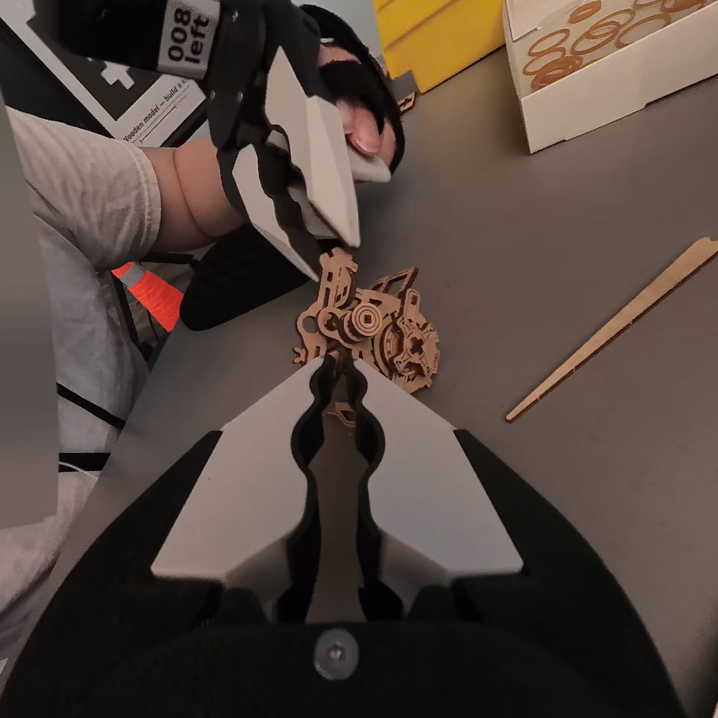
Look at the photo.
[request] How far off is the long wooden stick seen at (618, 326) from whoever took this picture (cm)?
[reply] 15.6 cm or so.
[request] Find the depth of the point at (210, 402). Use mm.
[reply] I'd estimate 273 mm.
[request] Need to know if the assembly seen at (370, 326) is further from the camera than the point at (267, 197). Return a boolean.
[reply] false
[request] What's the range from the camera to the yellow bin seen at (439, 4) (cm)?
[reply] About 34.4 cm.
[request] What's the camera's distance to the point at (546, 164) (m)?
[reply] About 0.242 m from the camera.
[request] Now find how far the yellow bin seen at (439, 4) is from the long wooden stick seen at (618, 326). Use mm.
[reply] About 337 mm.
